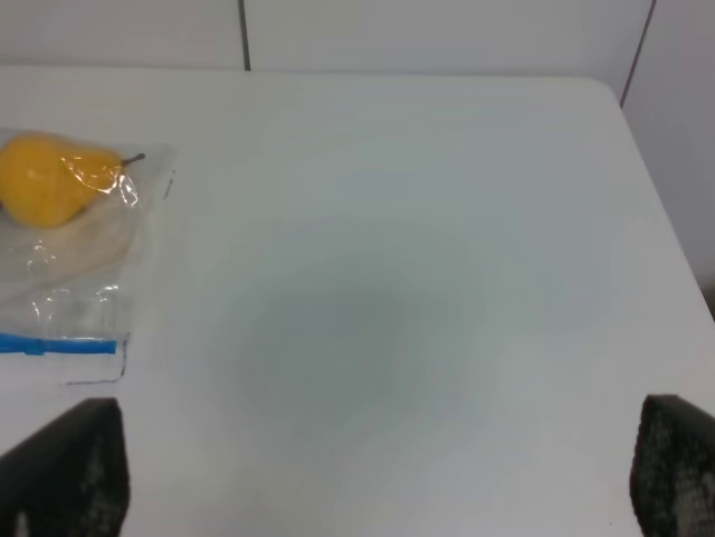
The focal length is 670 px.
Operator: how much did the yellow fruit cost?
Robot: i can't tell what it cost from a photo.
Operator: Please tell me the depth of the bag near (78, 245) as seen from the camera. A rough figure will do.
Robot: 53 cm.
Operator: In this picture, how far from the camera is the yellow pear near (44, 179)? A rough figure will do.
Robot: 51 cm.
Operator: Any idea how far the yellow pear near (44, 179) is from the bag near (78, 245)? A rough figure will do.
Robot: 6 cm.
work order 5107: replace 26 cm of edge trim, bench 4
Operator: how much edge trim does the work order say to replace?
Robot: 26 cm
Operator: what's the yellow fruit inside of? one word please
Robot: bag
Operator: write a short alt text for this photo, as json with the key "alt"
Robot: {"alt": "a yellow pear in a clear plastic bag on a white table, with dark gripper fingers at the edges"}
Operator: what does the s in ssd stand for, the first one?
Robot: solid
